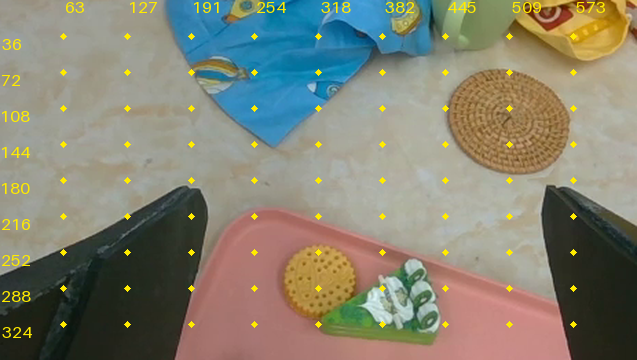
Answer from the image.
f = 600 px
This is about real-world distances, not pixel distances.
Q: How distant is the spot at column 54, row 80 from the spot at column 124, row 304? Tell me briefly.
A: Looks like 432 mm.
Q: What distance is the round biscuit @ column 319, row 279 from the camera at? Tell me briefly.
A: About 395 mm.
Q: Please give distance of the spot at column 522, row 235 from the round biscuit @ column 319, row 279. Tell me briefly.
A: My estimate is 150 mm.
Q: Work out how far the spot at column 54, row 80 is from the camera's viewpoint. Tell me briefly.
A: The spot at column 54, row 80 sits about 489 mm away.
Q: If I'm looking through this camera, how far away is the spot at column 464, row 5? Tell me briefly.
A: I'd estimate 413 mm.
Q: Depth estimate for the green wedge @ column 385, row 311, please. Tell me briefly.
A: I'd estimate 359 mm.
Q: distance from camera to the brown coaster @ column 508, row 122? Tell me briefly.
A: Depth: 463 mm.
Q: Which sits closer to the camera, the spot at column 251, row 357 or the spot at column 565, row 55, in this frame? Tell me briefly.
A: Pretty sure it's the spot at column 251, row 357.
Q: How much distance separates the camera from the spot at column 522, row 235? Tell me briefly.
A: Around 423 mm.
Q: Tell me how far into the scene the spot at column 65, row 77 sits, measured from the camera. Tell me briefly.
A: Approximately 490 mm.
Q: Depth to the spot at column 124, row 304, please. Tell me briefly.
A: It's roughly 108 mm from the lens.
